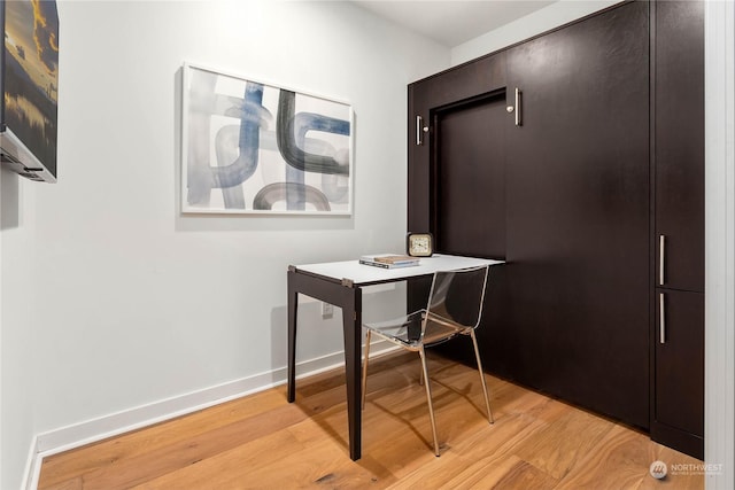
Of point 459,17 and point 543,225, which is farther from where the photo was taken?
point 459,17

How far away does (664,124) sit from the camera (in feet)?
5.22

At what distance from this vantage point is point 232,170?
6.68 feet

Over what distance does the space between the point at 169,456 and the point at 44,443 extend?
52cm

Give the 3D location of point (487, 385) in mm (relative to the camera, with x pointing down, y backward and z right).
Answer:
(825, -2248, 706)

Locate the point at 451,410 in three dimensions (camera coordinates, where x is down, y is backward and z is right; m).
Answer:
(0.85, -1.97, 0.43)

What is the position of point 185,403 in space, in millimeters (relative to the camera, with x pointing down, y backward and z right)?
(806, -1941, -925)

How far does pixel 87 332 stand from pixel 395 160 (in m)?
2.10

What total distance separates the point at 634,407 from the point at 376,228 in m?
1.75

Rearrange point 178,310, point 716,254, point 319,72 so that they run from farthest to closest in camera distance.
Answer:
point 319,72
point 178,310
point 716,254

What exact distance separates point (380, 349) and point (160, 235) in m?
1.65

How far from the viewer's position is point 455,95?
2.51m

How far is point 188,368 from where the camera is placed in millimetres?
1961

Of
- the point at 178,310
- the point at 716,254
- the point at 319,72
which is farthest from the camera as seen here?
the point at 319,72

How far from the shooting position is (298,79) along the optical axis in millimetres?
2283

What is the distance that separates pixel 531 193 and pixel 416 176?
36.2 inches

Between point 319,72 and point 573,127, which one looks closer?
point 573,127

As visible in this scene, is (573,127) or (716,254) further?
(573,127)

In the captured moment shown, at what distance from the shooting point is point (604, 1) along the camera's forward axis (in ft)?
7.69

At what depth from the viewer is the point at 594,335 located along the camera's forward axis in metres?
1.89

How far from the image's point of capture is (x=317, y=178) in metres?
2.38

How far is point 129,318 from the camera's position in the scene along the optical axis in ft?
5.84

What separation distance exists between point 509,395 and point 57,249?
7.53 ft
